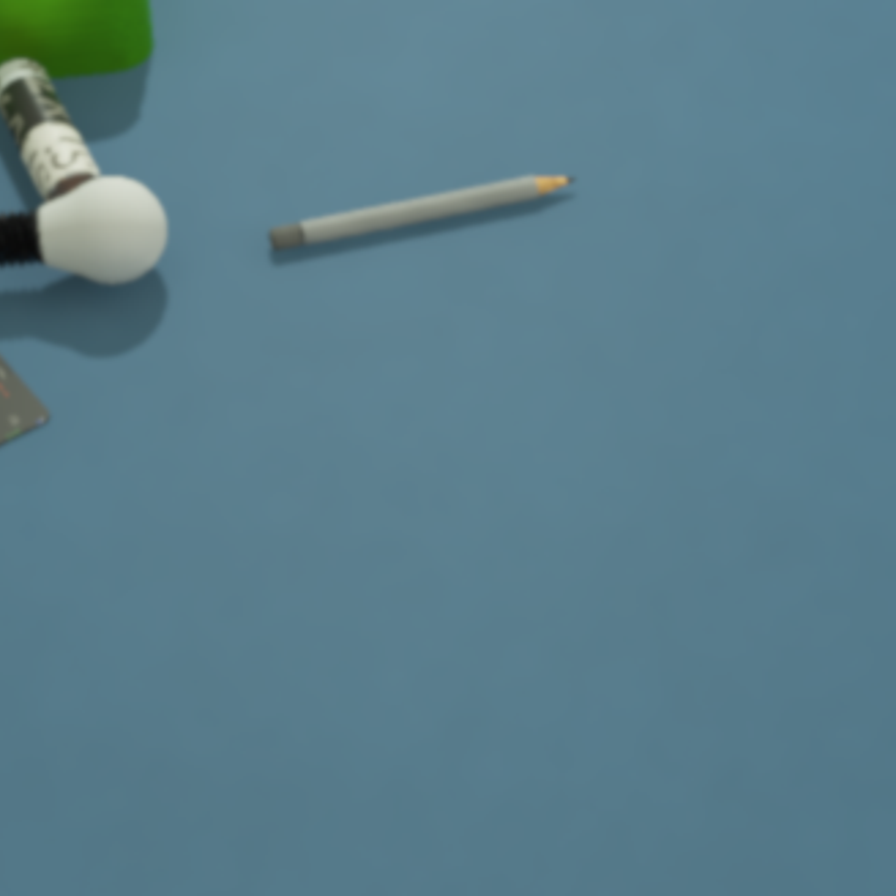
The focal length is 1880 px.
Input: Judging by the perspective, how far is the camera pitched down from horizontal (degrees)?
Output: 47 degrees
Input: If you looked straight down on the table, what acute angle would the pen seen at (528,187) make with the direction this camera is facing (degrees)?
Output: 74 degrees
